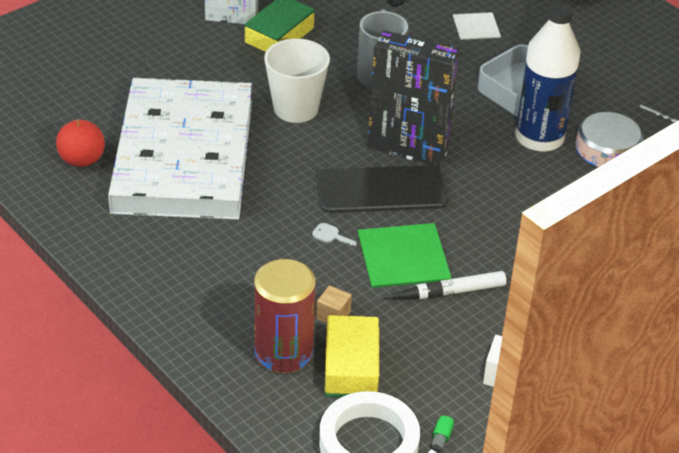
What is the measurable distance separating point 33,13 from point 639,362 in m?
1.230

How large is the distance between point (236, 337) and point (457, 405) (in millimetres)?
266

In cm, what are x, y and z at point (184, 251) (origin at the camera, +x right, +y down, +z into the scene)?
(-18.8, 3.1, 179.8)

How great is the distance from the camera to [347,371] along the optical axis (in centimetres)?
161.5

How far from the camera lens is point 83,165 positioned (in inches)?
74.22

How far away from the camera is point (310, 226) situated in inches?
72.34

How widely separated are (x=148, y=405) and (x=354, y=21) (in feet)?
2.393

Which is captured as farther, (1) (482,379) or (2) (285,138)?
(2) (285,138)

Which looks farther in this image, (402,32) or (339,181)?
(402,32)

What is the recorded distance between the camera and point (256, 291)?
159.6cm

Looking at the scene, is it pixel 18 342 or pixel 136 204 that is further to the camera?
pixel 18 342

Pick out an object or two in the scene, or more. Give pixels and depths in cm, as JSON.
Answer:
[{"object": "cube", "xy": [333, 304], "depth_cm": 170.2}, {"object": "plug", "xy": [442, 432], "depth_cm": 159.2}]

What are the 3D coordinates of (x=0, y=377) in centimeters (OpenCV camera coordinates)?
(-56.3, 25.1, 245.5)

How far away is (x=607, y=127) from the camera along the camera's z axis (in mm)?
1946

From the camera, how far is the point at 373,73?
1.864 meters

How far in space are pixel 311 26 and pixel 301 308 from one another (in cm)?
65.7

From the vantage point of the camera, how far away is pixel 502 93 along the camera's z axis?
6.598 feet

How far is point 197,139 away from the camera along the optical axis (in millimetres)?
1903
